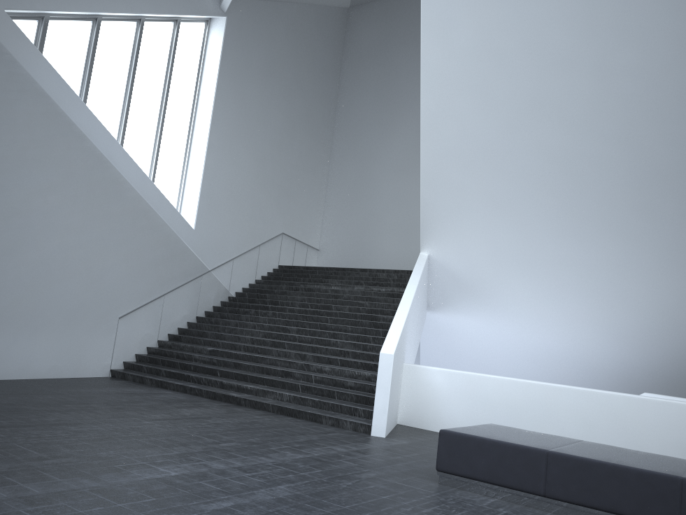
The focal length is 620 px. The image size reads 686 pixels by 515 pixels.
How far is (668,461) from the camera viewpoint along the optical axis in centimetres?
623

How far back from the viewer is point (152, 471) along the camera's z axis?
5.70 m

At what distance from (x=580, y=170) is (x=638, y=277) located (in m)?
2.49

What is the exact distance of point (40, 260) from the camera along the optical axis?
11.4 metres

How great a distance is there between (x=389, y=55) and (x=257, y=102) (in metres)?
7.38

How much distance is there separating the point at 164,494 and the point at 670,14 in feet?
28.1

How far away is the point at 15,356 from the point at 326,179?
49.6 ft

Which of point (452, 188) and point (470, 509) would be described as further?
point (452, 188)

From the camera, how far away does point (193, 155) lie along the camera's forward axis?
16350mm

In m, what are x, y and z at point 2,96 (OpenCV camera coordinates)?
(-5.69, -2.68, 10.39)

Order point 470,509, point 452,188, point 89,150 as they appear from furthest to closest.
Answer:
point 452,188 > point 89,150 > point 470,509

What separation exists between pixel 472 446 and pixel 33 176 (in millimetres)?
8976

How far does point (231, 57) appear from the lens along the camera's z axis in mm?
17072

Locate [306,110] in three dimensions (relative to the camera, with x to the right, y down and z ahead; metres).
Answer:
(-1.29, -5.25, 22.08)

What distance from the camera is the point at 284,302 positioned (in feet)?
54.4

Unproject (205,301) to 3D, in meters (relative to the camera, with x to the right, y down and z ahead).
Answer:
(-3.69, 1.20, 16.74)

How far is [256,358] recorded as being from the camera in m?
13.0

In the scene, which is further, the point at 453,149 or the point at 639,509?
the point at 453,149

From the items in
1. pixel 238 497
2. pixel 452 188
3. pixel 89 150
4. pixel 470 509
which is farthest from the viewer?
pixel 452 188

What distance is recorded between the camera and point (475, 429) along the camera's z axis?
699 cm

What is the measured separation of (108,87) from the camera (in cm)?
1357

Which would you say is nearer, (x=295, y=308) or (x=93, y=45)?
(x=93, y=45)

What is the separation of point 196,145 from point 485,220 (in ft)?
25.9
